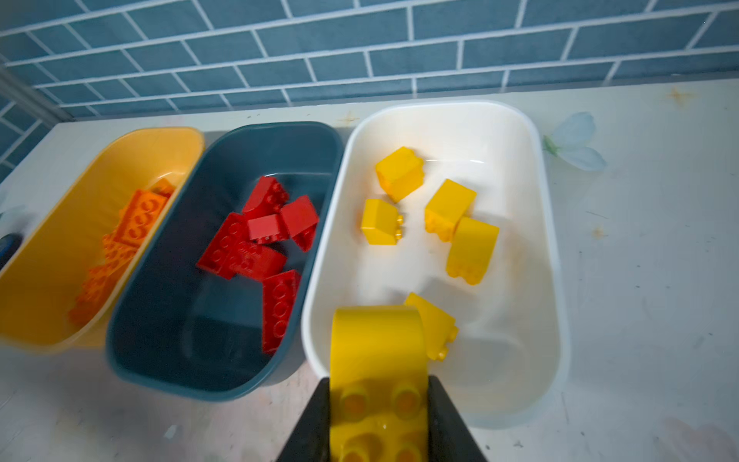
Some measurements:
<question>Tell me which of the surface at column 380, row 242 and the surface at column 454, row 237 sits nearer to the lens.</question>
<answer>The surface at column 454, row 237</answer>
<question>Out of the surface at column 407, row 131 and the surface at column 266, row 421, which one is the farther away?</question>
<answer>The surface at column 407, row 131</answer>
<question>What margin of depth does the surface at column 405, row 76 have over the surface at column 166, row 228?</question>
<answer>Approximately 5.2 in</answer>
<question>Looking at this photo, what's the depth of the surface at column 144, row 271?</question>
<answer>Approximately 9.1 in</answer>
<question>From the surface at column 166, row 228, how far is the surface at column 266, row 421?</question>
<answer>Approximately 7.4 in</answer>
